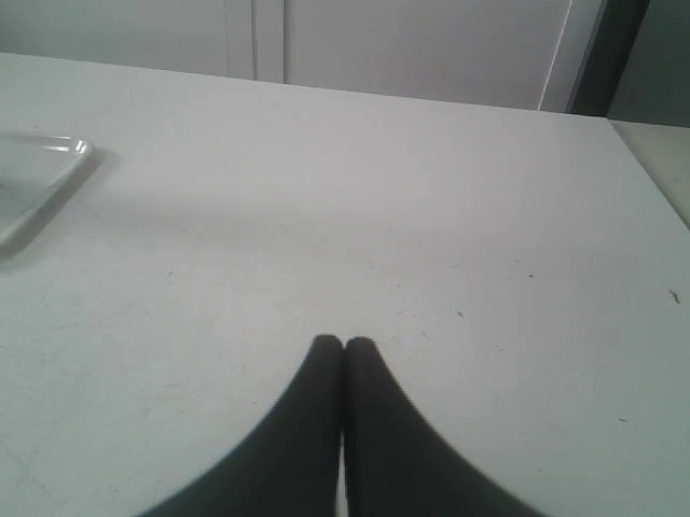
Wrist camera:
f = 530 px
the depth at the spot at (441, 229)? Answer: 18.2 in
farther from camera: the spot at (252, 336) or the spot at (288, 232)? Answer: the spot at (288, 232)
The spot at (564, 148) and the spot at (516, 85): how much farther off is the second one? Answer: 20.4 in
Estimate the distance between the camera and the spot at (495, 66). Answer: 44.1 in
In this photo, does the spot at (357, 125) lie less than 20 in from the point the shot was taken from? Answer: nope
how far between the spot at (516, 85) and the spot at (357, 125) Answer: 25.5 in
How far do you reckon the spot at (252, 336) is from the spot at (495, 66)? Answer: 37.7 in
